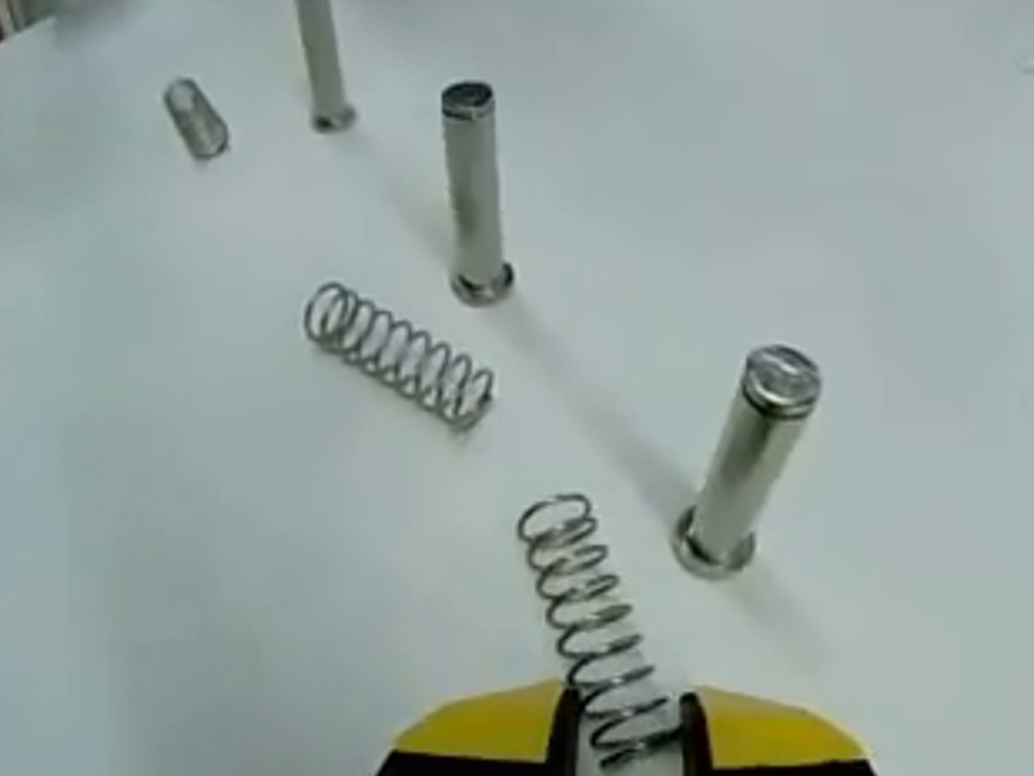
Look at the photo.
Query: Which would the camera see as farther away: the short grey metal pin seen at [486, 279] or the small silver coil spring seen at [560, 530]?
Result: short grey metal pin
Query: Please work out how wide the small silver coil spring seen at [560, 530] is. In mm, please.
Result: 16
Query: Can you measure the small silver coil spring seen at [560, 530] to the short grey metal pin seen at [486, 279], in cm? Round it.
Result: 7
